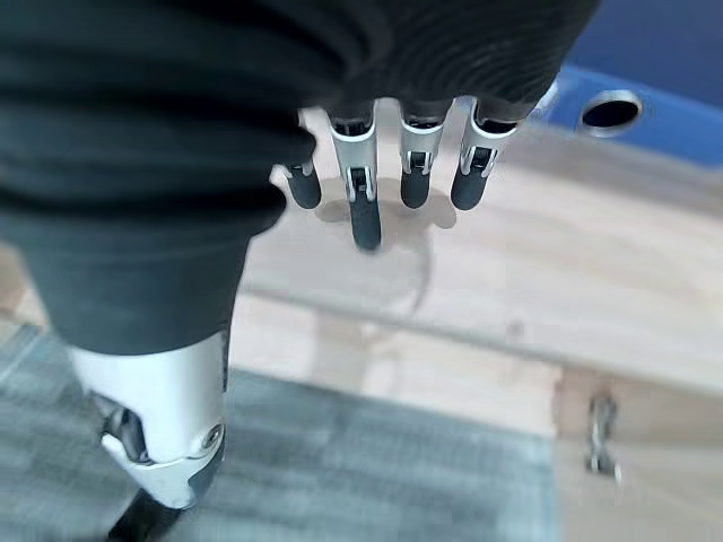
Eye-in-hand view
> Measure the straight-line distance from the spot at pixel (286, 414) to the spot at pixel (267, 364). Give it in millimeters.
85 mm
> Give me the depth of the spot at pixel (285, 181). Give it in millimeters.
174 mm
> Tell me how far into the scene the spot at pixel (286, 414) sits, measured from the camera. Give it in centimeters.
55.8 cm
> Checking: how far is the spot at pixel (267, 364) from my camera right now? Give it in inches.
22.0 in
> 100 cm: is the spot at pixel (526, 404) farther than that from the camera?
no
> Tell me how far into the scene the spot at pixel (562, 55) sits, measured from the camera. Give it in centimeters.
7.1 cm
